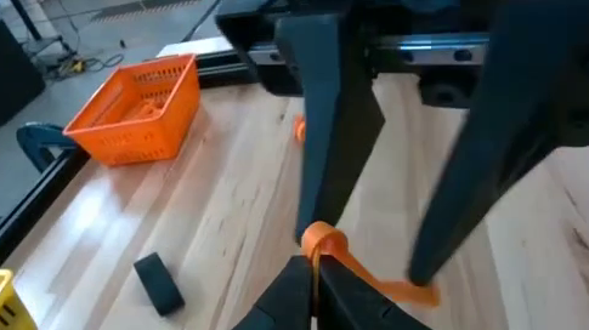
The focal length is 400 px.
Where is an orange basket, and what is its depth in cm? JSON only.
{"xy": [128, 126], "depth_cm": 38.3}
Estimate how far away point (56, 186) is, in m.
0.42
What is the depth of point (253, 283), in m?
0.28
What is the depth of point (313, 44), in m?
0.13
